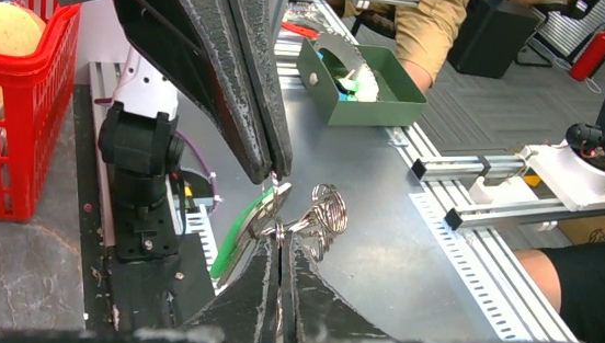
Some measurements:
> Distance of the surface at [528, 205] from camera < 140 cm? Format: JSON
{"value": true}
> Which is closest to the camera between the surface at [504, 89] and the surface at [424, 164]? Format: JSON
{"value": "surface at [424, 164]"}
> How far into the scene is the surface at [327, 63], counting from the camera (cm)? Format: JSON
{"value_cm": 94.2}
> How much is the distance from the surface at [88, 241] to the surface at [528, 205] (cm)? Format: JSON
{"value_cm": 69.0}
